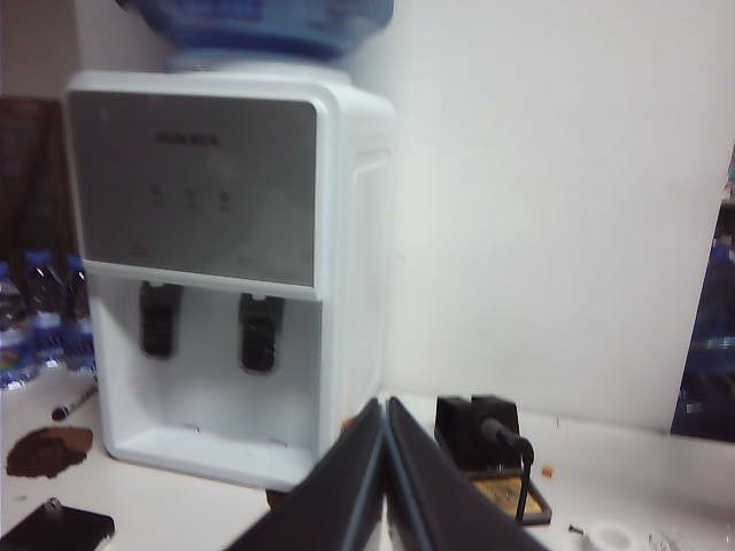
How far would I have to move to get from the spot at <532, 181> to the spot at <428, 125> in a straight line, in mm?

Roughly 136 mm

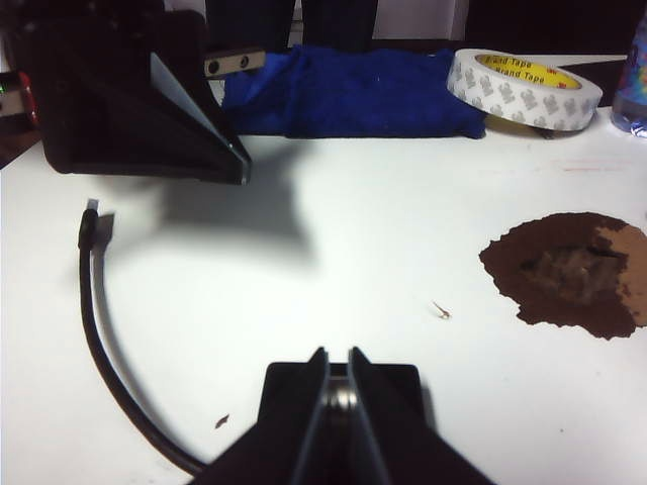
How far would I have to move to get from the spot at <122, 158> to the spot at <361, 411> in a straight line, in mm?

Roughly 139 mm

